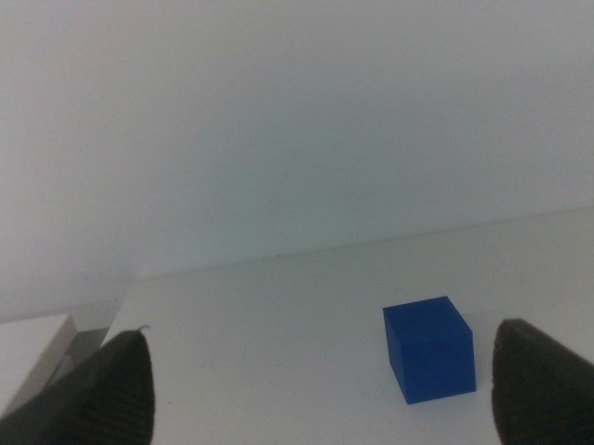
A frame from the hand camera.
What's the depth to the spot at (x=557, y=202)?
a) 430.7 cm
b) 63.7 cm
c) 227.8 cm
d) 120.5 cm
b
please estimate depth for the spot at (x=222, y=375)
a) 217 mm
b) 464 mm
b
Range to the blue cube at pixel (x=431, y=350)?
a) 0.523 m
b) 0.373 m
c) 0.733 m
b
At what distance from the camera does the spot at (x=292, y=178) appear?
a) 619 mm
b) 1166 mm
a
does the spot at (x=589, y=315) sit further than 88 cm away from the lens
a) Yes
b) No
b
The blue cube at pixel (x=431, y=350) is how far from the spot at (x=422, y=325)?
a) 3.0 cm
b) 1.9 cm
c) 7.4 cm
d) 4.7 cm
b
